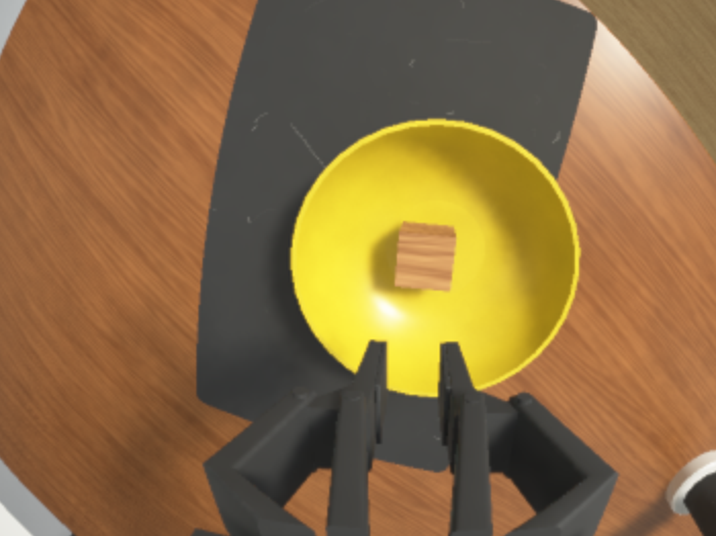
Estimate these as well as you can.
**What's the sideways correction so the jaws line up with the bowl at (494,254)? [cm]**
right 5.6

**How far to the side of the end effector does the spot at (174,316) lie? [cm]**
left 21.7

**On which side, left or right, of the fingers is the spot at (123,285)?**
left

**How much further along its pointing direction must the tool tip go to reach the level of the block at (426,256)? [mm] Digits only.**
112

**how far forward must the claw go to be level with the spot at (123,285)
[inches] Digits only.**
6.4

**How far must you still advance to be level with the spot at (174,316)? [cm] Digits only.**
16.2

